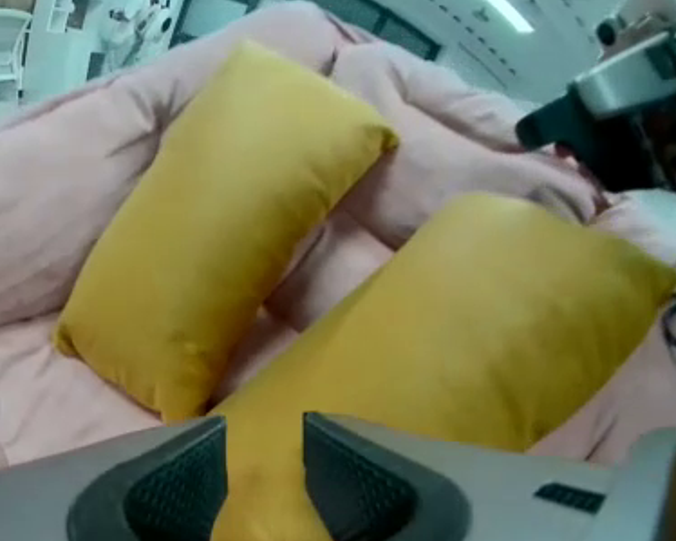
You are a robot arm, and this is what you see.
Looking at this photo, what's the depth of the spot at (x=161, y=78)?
227 millimeters

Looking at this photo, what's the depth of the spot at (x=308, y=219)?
224 millimeters

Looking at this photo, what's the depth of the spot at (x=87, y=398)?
176 millimeters

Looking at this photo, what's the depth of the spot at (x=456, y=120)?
276 millimeters

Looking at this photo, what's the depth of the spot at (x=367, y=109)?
236 millimeters

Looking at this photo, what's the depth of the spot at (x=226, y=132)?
184 millimeters

